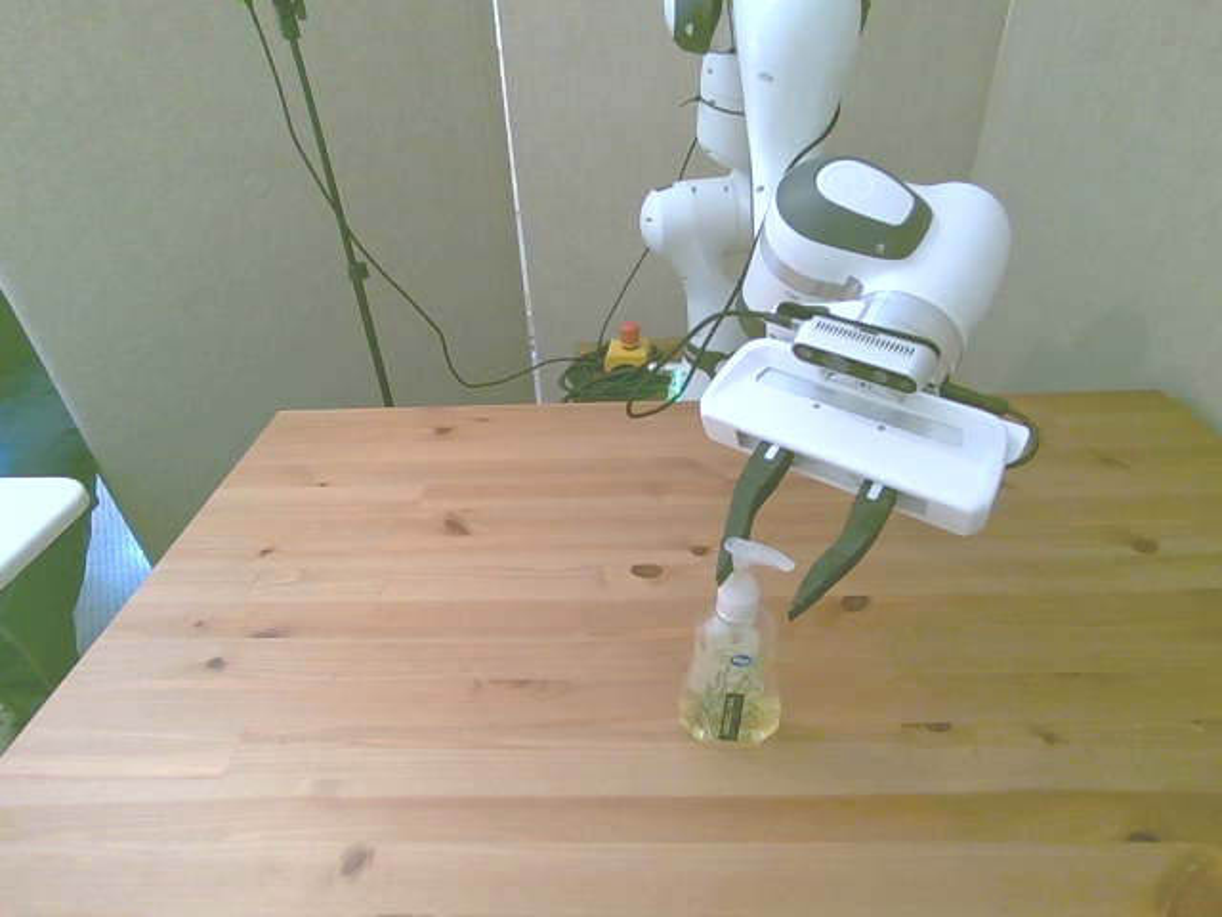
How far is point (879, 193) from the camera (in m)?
0.515
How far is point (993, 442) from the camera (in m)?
0.454
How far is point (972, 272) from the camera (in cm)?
51.1
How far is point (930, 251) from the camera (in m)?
0.515
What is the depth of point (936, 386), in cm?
48.9
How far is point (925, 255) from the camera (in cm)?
51.5
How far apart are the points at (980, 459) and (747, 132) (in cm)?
38.5
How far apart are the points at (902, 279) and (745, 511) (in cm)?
19.4
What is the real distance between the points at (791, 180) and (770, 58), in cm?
16.7
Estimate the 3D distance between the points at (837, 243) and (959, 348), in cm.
10.8
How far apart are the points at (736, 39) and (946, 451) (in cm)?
41.6
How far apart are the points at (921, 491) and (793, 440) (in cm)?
8.5
